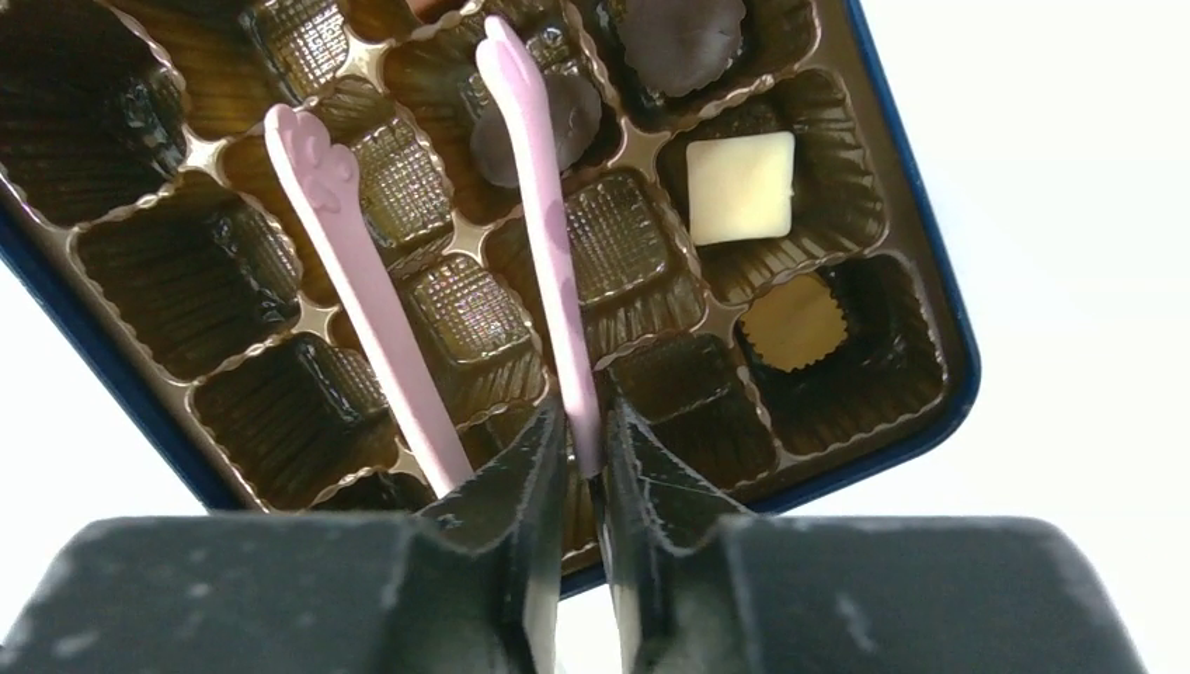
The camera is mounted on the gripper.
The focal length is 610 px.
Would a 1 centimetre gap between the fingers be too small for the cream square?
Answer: yes
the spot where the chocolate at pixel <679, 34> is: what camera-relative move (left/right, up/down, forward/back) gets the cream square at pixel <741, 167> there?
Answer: left by 1.8 centimetres, then up by 2.7 centimetres, then back by 1.6 centimetres
